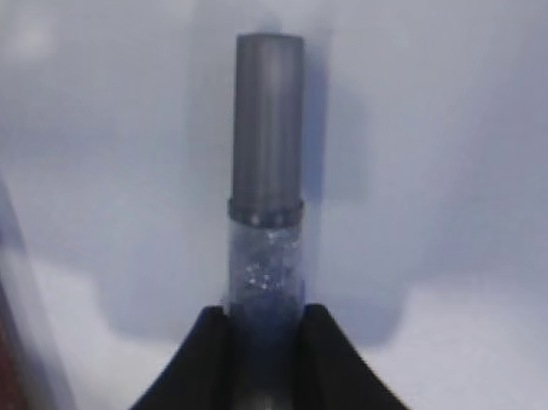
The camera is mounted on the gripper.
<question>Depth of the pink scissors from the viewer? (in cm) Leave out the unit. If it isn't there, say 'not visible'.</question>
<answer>not visible</answer>
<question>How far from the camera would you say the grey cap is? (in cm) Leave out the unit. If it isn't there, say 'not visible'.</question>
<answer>10.2</answer>
